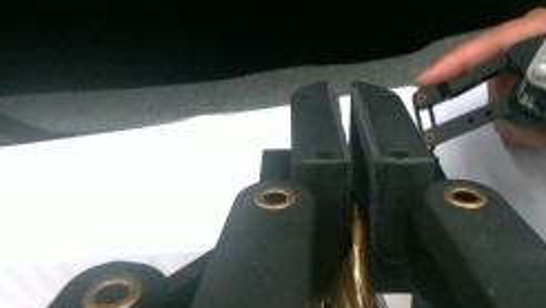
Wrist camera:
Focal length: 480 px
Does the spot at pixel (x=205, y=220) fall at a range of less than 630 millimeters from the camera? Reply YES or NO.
YES

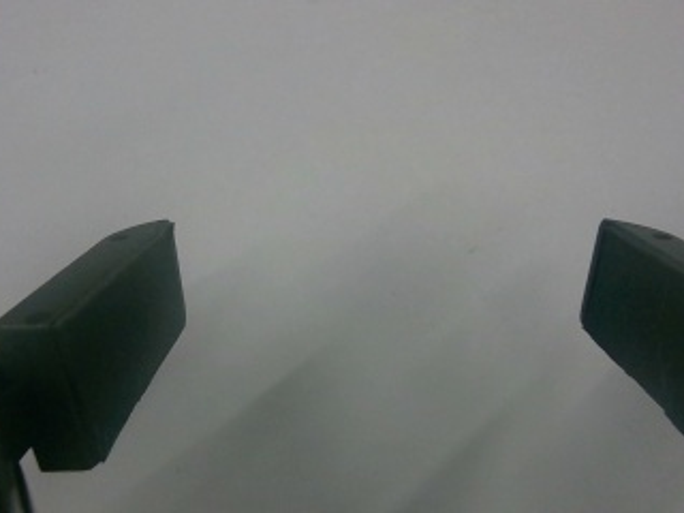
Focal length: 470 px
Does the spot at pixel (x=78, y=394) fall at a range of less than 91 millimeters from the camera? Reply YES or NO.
YES

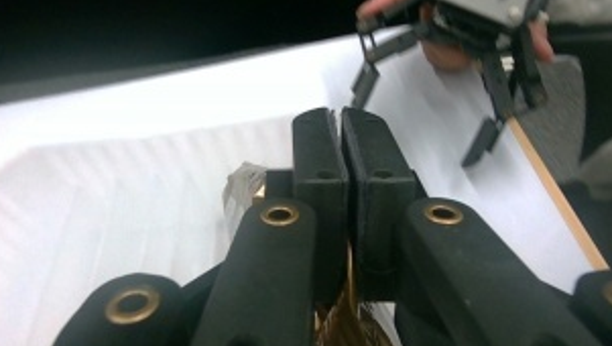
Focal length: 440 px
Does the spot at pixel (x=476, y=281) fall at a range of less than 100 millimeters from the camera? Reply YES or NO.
YES

